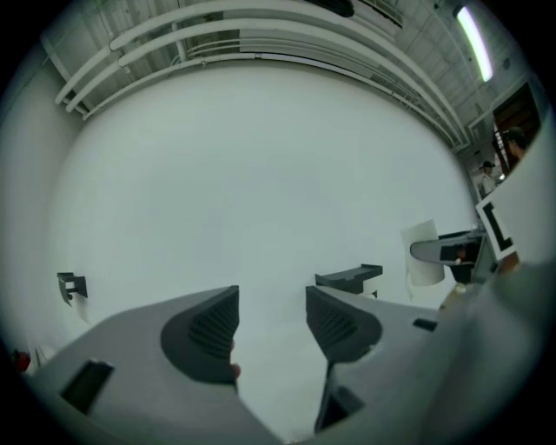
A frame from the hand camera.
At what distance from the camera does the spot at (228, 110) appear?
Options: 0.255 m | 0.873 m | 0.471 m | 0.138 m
0.471 m
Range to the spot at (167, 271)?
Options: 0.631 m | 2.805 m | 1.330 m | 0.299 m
0.299 m
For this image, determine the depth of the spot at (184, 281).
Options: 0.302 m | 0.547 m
0.302 m
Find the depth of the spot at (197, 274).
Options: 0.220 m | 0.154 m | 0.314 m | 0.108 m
0.314 m
